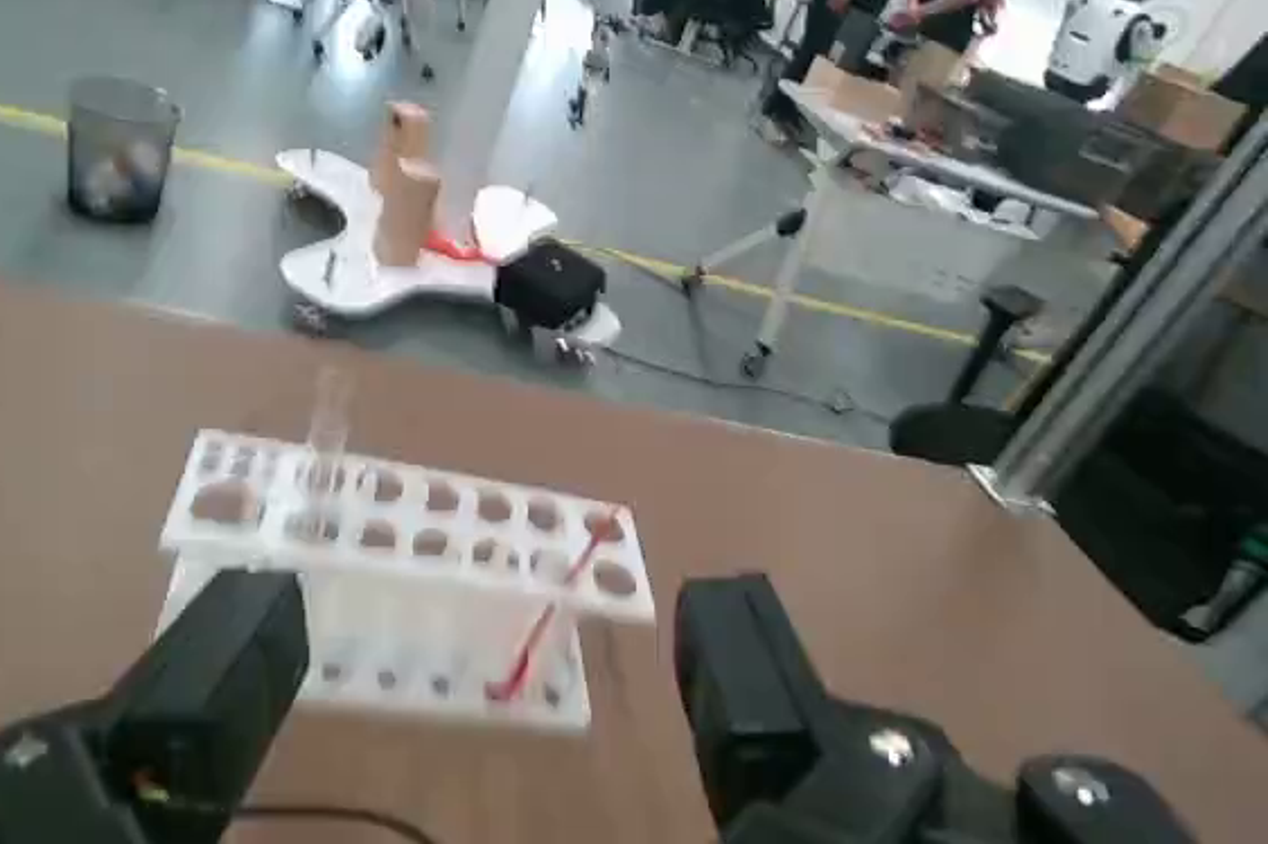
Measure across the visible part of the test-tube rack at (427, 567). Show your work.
Real size ≈ 12.0 cm
Opposite edges: (384, 711), (426, 468)
Size in pixels = sqrt((426 - 384)^2 + (711 - 468)^2) = 247 px
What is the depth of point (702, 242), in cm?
336.0
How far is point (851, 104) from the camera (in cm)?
240.6
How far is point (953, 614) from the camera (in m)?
0.64
